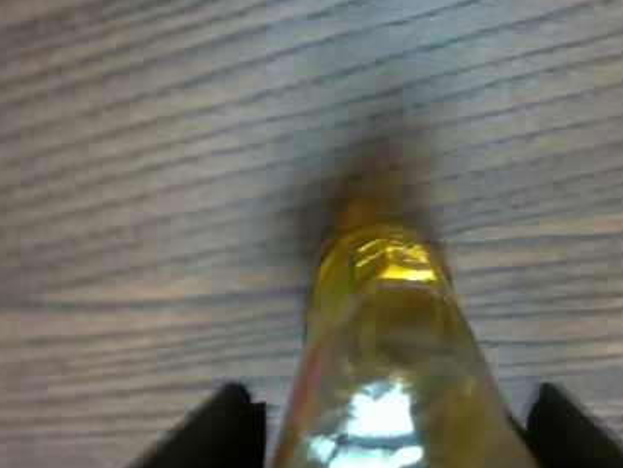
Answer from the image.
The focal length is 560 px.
Has point (355,214) got more than 0.1 meters of space between it and the camera?
Yes
depth from camera for point (270,402)
(in m)
About 0.20 meters
How much distance separates the camera from point (424,173)? (in m)
About 0.17 meters
